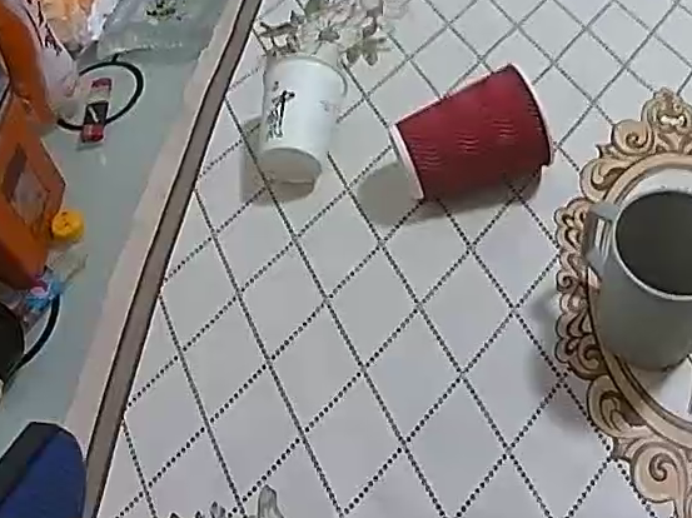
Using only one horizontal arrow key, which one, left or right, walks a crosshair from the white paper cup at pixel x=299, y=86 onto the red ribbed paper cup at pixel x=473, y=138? Right.
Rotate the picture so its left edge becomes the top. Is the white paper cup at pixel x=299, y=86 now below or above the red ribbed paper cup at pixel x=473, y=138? Above.
